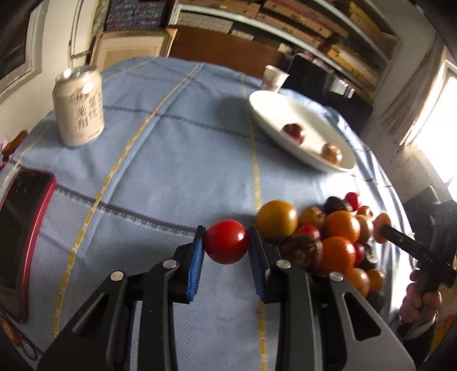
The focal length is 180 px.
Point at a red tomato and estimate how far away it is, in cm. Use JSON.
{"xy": [226, 239], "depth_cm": 10.4}
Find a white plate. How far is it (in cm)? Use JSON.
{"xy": [273, 110], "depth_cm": 35.8}
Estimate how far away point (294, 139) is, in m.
0.249
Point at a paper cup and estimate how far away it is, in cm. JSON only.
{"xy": [275, 78], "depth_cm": 42.6}
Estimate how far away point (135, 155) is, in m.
0.175
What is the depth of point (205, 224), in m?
0.152
